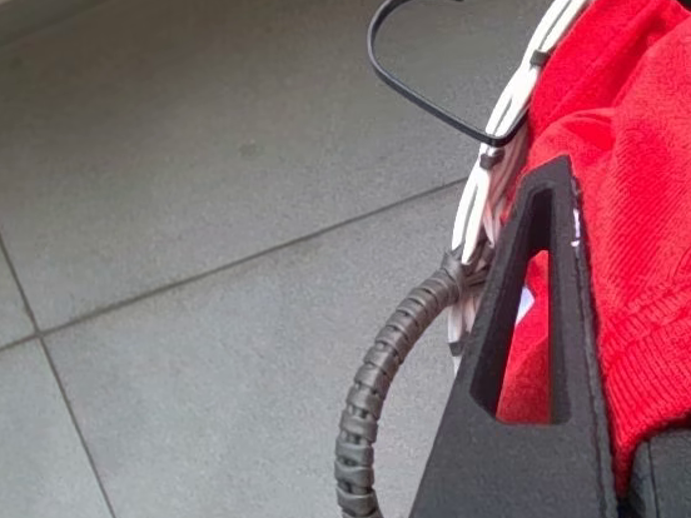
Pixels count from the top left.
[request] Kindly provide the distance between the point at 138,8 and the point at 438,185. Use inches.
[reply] 11.7in
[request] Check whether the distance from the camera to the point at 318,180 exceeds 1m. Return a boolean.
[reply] False
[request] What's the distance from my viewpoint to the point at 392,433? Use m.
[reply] 0.711m
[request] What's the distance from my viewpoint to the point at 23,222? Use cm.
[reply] 80.7cm
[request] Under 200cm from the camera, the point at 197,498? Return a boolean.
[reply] True
